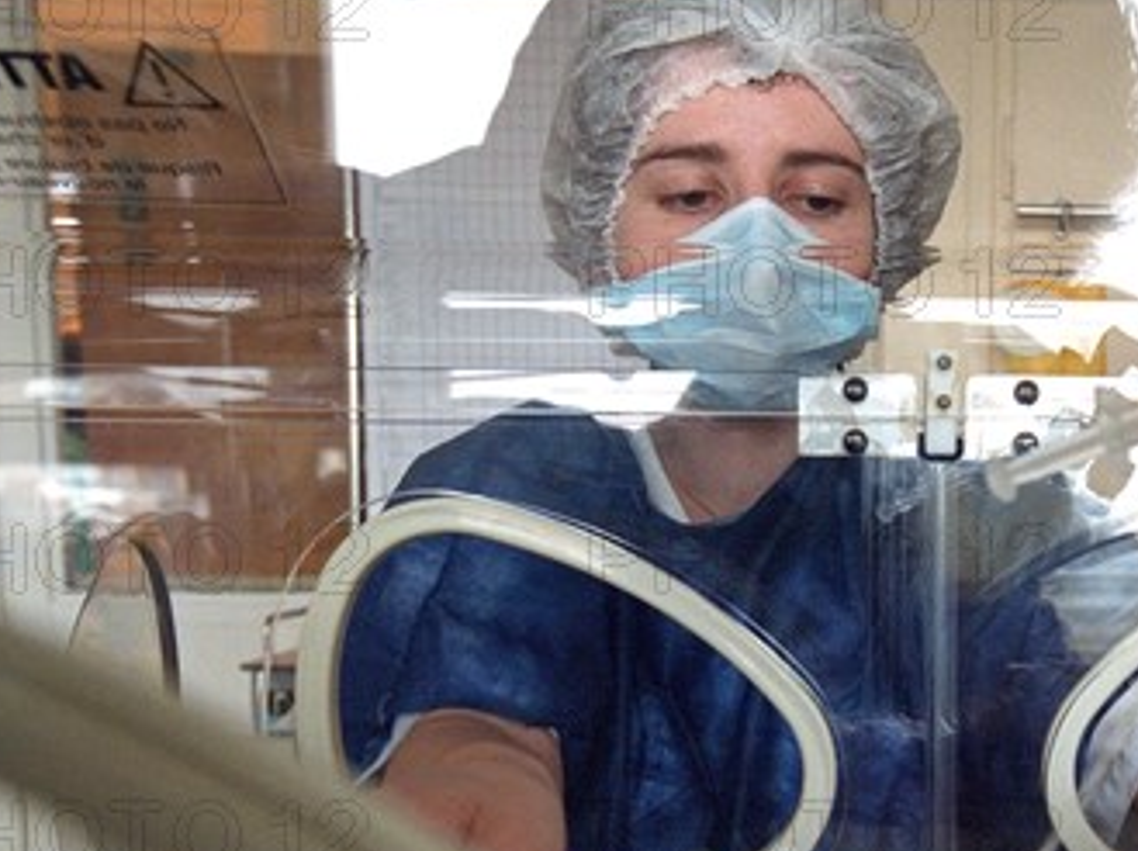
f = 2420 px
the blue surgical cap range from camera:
117.7 centimetres
